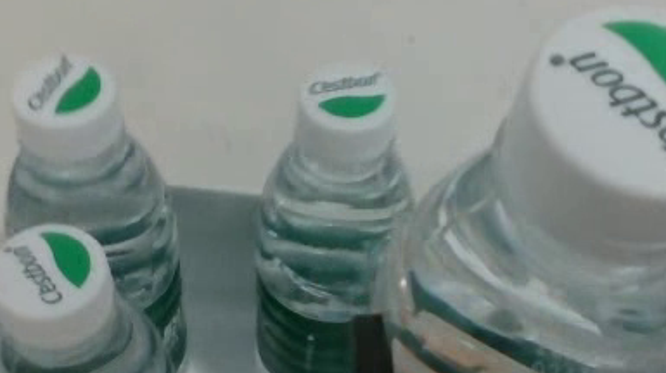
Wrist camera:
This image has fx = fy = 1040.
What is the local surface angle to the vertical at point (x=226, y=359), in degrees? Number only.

89

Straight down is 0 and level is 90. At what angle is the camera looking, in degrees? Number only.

39

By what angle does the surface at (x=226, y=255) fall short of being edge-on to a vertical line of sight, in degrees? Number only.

0

